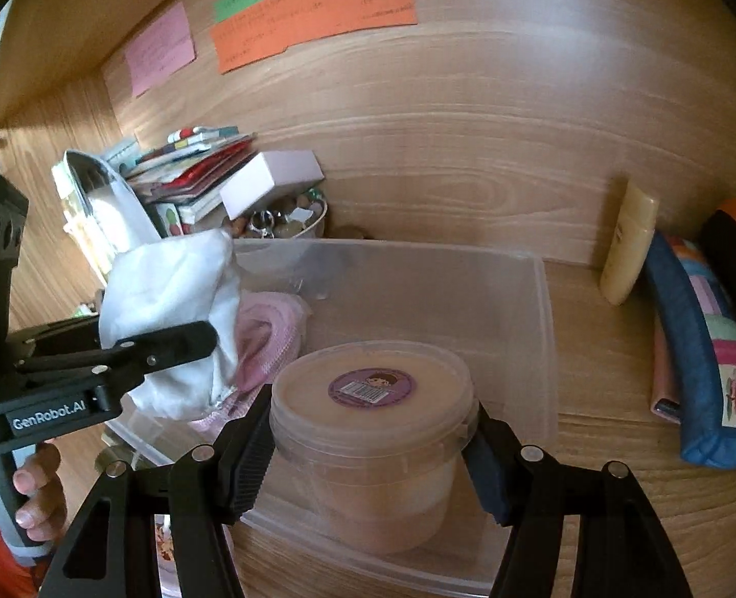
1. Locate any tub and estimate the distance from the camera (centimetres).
[370, 428], 8 centimetres
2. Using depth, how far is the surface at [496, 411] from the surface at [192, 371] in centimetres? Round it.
17 centimetres.
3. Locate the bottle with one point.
[628, 244]
